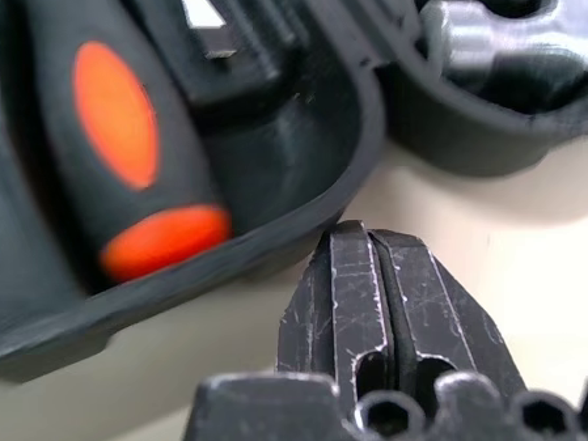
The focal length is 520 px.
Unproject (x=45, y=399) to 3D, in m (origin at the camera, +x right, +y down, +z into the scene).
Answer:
(-0.047, 0.034, 0.100)

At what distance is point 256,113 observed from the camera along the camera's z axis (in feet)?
0.407

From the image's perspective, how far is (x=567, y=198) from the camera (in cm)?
13.0

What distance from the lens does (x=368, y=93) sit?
0.105 metres

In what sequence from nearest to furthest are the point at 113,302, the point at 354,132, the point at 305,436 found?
the point at 305,436, the point at 113,302, the point at 354,132

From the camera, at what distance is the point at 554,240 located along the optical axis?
124mm

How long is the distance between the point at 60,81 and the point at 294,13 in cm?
5.4

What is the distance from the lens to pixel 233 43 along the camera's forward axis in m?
0.125

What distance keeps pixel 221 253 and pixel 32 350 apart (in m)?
0.032

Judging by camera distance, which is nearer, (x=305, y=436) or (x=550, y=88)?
(x=305, y=436)

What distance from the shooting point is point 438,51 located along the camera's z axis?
12.4 cm

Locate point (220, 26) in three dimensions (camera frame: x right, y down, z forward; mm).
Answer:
(-17, -47, 126)

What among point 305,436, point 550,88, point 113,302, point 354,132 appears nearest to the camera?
point 305,436

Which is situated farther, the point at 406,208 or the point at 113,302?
the point at 406,208

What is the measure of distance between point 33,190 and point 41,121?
0.018 meters

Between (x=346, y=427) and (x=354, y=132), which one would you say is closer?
(x=346, y=427)

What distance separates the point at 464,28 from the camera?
126mm

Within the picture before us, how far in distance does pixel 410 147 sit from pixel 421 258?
54mm

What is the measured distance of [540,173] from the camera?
13.2 cm

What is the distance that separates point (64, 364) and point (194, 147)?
0.048m

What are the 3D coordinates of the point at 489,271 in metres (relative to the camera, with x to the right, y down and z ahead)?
(0.046, 0.012, 0.118)

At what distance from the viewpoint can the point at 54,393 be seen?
0.329ft
